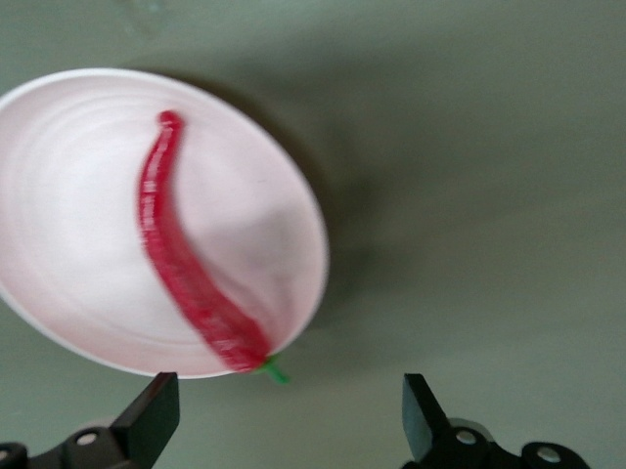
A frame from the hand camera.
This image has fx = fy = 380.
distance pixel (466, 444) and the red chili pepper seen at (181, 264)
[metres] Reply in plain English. Pixel (466, 444) and the red chili pepper seen at (181, 264) are 0.177 m apart.
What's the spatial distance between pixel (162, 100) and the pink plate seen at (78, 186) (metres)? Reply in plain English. The straight-line distance between pixel (162, 100) and the pink plate seen at (78, 186) is 0.077 m.
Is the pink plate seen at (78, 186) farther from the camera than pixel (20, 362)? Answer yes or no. No.
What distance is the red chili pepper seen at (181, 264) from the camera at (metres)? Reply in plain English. Relative to the camera, the red chili pepper seen at (181, 264) sits at a depth of 0.224 m.
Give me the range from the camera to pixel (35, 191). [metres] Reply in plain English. Pixel (35, 191) lies at roughly 0.211 m from the camera.
